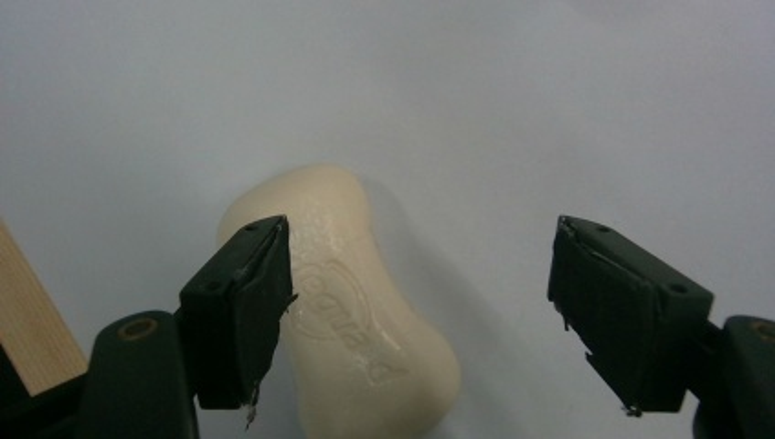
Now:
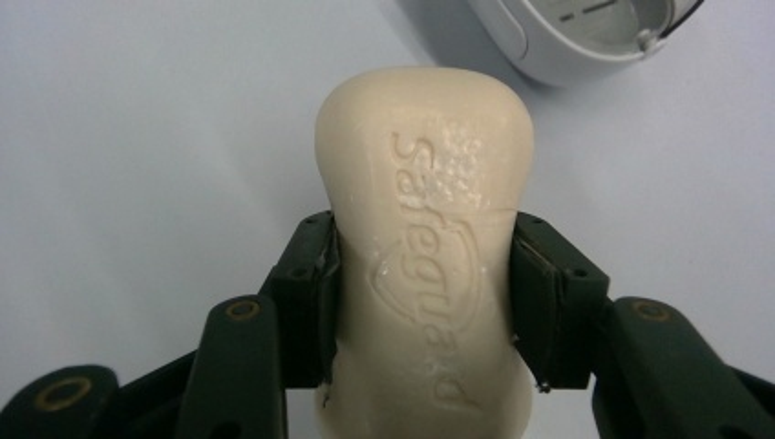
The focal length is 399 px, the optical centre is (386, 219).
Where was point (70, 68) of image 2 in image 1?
out of view
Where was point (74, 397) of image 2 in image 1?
on the gripper
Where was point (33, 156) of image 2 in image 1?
[75, 40]
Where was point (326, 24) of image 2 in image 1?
out of view
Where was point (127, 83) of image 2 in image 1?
out of view
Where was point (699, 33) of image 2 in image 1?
out of view
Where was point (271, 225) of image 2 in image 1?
[338, 89]
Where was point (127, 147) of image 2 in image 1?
[174, 24]
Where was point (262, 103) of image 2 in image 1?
out of view
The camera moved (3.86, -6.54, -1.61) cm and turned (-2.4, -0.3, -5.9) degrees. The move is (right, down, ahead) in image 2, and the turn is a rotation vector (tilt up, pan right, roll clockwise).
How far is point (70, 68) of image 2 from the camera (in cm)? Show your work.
Same point in image 1: out of view, so can't triangulate
Depth ≈ 18.3 cm
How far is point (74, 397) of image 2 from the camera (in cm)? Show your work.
Same point in image 1: it moves with the camera, so can't triangulate
Depth ≈ 5.2 cm
